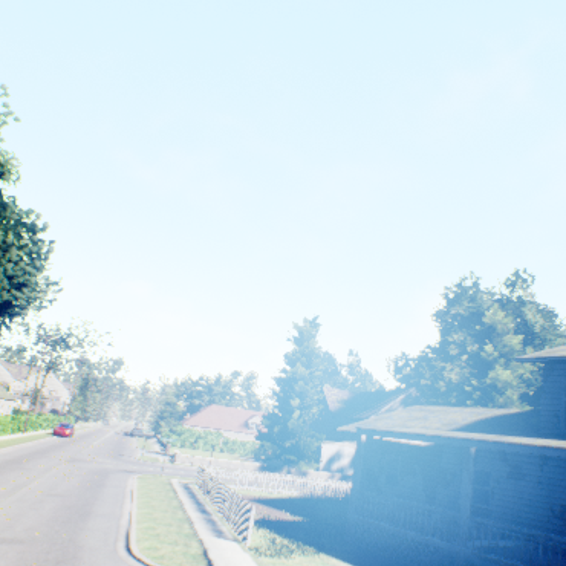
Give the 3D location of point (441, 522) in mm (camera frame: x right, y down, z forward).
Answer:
(7078, 10724, 20121)

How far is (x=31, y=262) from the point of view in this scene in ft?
101

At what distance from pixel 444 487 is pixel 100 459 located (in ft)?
89.3

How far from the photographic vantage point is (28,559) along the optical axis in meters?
11.3

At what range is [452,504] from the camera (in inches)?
785

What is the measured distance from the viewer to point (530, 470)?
17.8 metres

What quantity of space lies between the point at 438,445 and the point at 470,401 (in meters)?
16.9

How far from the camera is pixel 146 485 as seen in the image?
25544 millimetres

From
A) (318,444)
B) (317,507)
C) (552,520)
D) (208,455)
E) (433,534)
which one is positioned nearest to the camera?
(552,520)

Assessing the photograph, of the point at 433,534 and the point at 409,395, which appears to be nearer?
the point at 433,534

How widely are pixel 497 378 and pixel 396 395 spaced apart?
21.2 meters

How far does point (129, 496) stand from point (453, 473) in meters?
14.8

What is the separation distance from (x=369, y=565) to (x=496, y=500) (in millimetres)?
7126

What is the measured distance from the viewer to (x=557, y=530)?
53.3 feet

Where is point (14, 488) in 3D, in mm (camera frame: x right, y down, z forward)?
(-11029, 8684, 20346)

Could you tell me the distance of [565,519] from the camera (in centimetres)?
1617

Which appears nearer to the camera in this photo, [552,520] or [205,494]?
[552,520]

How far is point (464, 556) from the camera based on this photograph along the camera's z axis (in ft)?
45.8

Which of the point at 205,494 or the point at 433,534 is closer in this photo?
the point at 433,534

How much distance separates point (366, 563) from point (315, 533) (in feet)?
14.6

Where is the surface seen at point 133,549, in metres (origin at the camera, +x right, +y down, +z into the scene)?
(-3.98, 7.27, 12.78)

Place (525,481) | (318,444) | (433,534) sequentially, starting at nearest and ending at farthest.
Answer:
(525,481) → (433,534) → (318,444)

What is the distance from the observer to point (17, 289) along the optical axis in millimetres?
32725
